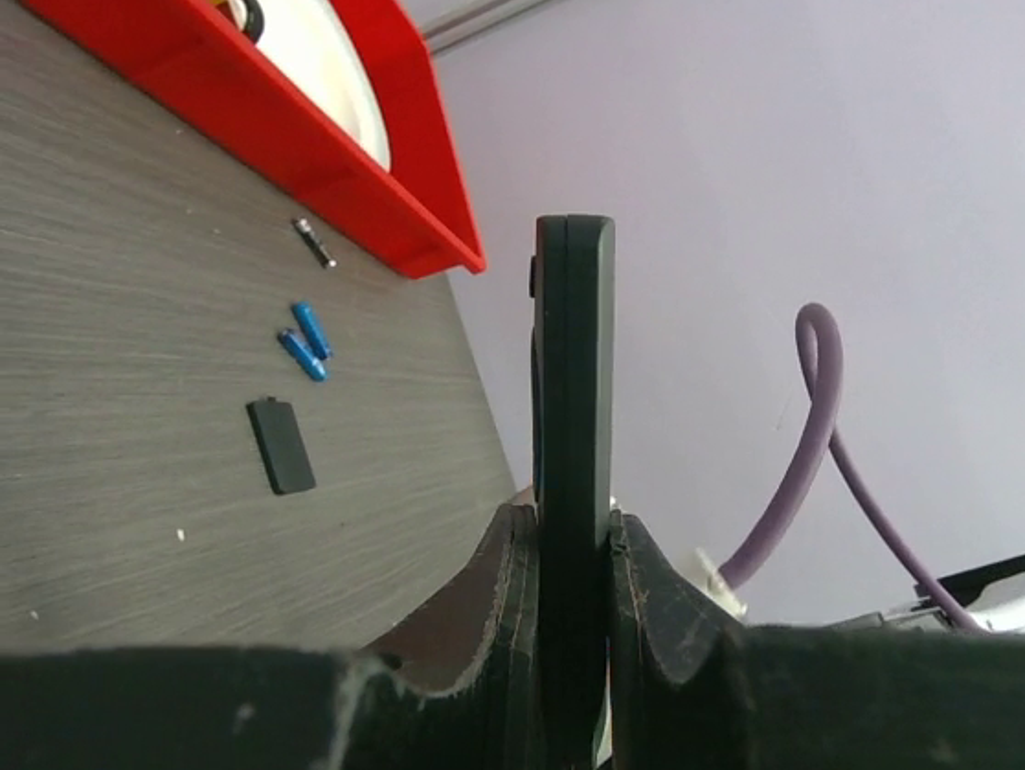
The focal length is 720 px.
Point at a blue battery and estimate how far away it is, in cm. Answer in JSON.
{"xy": [287, 337], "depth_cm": 46.9}
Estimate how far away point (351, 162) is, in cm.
49.8
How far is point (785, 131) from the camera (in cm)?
81.4
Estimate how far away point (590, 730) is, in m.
0.12
